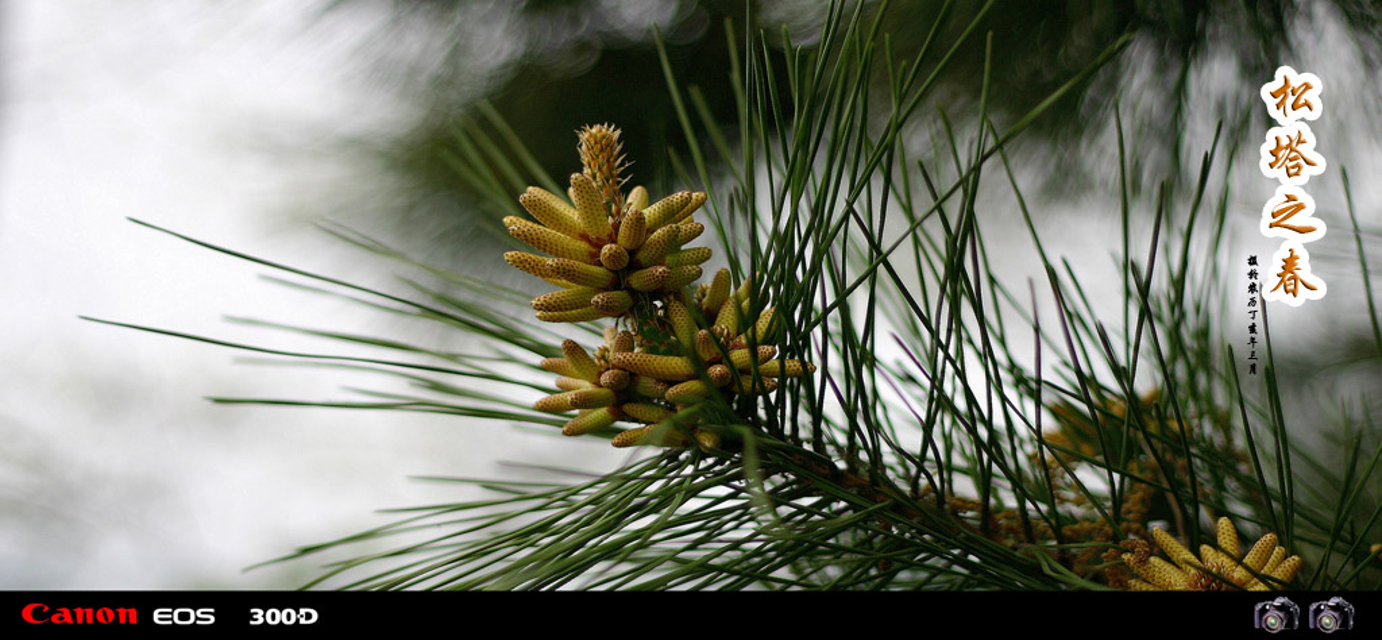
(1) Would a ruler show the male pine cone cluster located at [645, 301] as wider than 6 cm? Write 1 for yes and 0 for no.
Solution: 0
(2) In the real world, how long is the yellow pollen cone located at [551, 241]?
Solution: 1.7 cm
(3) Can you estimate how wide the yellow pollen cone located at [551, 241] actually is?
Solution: 0.4 cm
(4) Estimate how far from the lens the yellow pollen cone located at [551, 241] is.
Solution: 20.3 cm
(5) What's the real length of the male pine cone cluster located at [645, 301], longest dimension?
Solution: 6.2 cm
